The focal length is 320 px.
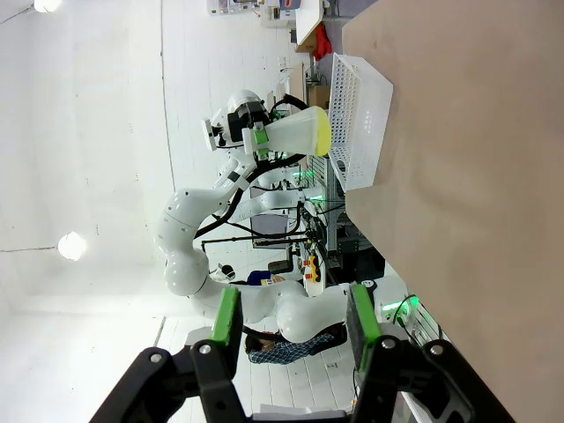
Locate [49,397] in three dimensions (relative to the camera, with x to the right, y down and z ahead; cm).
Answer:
(-231.4, 177.6, 215.2)

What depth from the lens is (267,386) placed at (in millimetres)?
2502

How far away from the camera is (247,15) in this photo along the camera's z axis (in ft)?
12.266

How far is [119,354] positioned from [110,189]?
233.0cm

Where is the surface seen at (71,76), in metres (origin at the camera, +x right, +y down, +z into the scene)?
(-2.957, -1.956, 3.429)

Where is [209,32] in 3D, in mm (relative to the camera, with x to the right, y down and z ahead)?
(-1007, -2475, 3701)

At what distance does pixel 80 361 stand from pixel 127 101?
3299 millimetres

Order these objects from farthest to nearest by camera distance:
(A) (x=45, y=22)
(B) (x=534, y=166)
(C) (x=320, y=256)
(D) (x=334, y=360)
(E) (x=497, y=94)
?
(A) (x=45, y=22) > (D) (x=334, y=360) > (C) (x=320, y=256) > (E) (x=497, y=94) > (B) (x=534, y=166)

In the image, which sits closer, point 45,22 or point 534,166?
point 534,166

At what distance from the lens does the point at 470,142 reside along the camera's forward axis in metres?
0.382

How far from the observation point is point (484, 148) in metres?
0.353

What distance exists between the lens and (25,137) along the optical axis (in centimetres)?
345.7

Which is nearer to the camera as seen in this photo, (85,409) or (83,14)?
(85,409)

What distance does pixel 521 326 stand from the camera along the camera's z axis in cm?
29.3

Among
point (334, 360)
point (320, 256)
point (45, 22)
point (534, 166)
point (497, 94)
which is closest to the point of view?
point (534, 166)

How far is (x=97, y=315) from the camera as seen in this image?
3427mm

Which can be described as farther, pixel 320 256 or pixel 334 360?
pixel 334 360

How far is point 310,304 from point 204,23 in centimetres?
414.7

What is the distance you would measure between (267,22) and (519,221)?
4.363 meters

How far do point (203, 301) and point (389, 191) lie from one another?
1.794ft

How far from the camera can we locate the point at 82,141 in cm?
376.6

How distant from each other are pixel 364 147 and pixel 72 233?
15.850 feet

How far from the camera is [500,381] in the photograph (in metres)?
0.318
